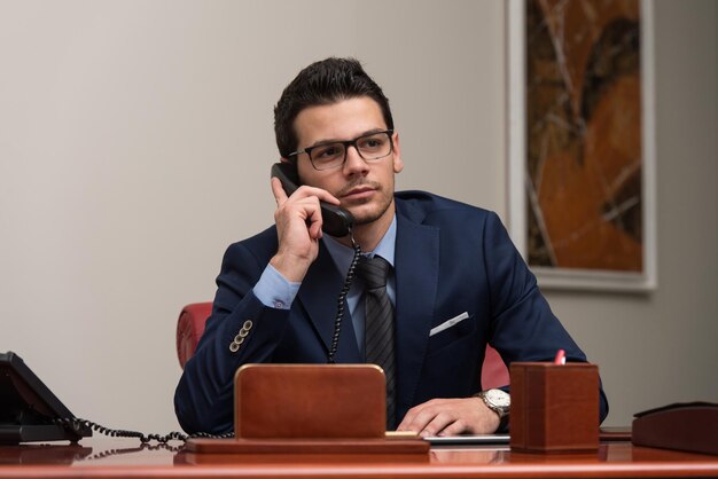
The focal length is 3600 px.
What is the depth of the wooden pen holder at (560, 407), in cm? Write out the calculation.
Edges: (510, 407), (600, 407)
True size ≈ 10.2 cm
Apparent size = 600 - 510 = 90 px
Depth = focal length · true size / apparent size = 3600 · 10.2 / 90 = 408.0 cm
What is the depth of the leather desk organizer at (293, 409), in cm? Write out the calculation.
Edges: (185, 445), (429, 445)
True size ≈ 27.2 cm
Apparent size = 429 - 185 = 244 px
Depth = focal length · true size / apparent size = 3600 · 27.2 / 244 = 401.3 cm
